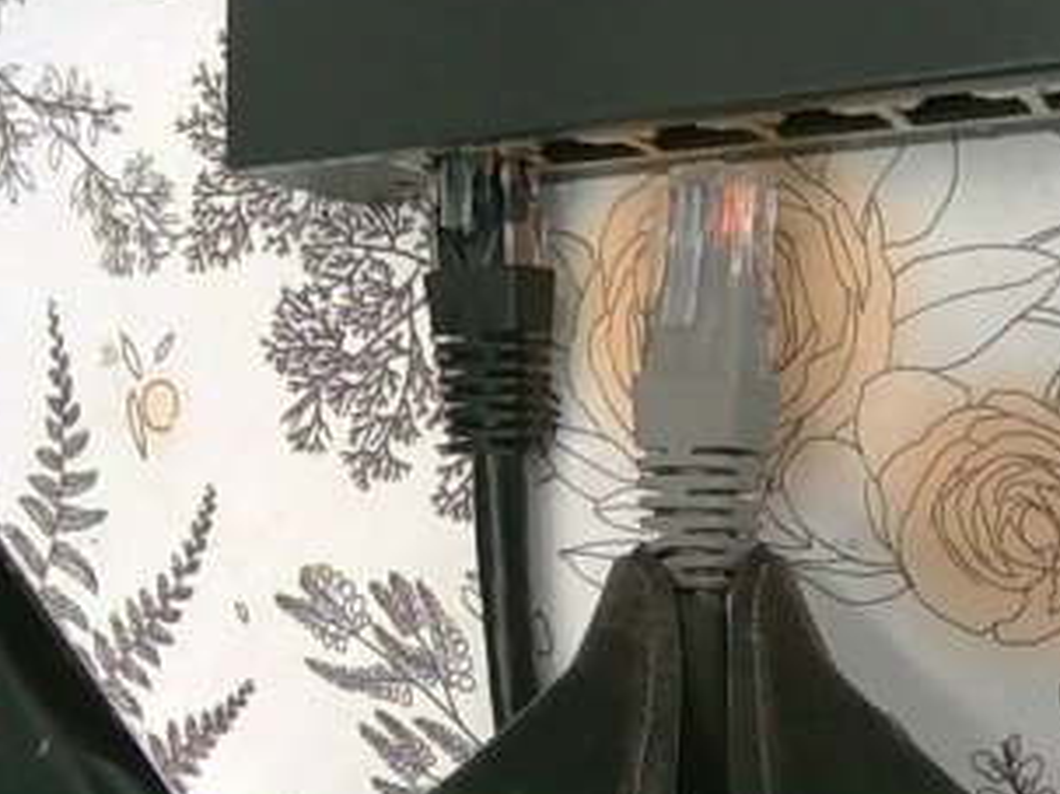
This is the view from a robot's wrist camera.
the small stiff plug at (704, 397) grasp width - 1.4 centimeters
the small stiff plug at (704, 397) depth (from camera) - 13.7 centimeters
